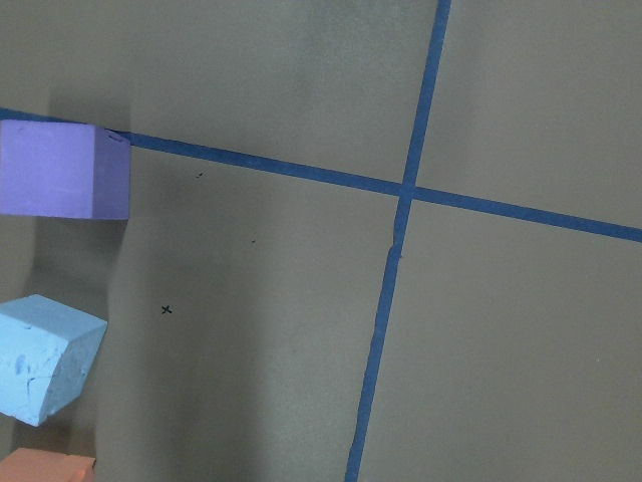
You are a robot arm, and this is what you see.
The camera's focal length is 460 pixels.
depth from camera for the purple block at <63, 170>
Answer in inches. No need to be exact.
About 12 in
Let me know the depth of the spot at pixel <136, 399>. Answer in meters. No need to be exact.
About 0.37 m
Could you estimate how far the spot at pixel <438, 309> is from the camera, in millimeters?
About 371 mm
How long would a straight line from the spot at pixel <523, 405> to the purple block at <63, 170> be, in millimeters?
About 382 mm
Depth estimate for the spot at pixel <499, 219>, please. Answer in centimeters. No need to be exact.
About 37 cm
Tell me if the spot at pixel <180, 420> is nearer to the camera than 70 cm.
Yes
